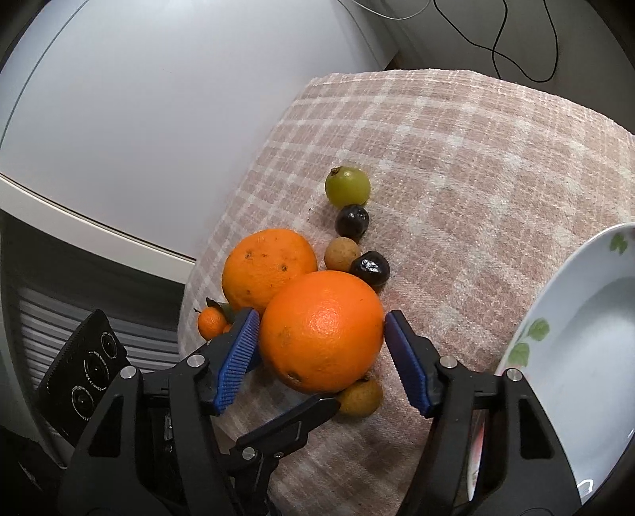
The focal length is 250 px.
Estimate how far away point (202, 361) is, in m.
0.072
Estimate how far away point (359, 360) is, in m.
0.103
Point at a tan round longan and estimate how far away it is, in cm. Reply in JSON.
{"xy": [361, 396], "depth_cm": 11.6}
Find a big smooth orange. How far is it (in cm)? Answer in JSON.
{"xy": [322, 332], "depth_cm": 10.1}
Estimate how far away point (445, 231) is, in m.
0.141
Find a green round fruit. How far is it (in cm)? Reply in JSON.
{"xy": [347, 186], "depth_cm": 17.3}
